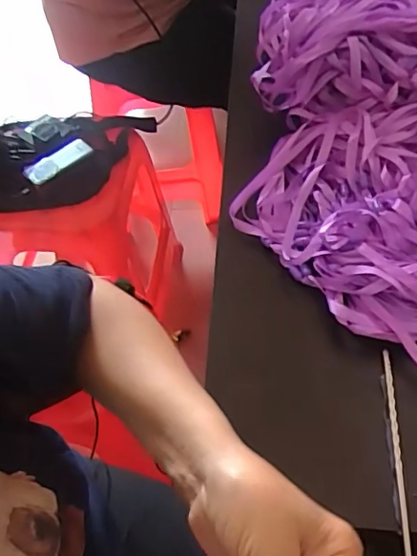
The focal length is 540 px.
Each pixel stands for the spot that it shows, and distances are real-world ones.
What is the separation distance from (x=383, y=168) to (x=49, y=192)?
0.679 m

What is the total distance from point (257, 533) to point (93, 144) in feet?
3.192

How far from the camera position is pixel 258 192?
57.1cm

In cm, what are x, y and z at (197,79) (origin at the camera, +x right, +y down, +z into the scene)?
(-2.8, -46.6, 128.6)

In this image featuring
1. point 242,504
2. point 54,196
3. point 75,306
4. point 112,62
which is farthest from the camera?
point 112,62

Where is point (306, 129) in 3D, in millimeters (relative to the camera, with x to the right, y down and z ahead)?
(106, -160, 591)

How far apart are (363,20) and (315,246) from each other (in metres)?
0.246

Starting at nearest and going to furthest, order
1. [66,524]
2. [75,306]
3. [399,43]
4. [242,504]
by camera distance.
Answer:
[242,504] < [66,524] < [75,306] < [399,43]

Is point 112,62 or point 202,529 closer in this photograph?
point 202,529

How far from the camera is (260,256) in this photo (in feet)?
1.779

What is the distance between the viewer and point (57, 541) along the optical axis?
12.63 inches

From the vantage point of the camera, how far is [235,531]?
26.8cm

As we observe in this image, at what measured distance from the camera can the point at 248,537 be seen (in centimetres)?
26.3

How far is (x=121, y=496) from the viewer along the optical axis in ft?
1.754

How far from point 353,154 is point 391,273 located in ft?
0.490

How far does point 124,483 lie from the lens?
56.3 centimetres

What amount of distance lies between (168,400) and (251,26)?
0.985 metres

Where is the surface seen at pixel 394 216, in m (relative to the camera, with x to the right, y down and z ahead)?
(0.164, -0.054, 0.479)

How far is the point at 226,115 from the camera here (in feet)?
4.615

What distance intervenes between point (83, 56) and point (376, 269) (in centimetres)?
100.8

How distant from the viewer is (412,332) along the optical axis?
0.461 meters

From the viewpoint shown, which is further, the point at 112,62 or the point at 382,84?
the point at 112,62

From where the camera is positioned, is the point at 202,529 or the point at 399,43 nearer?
the point at 202,529
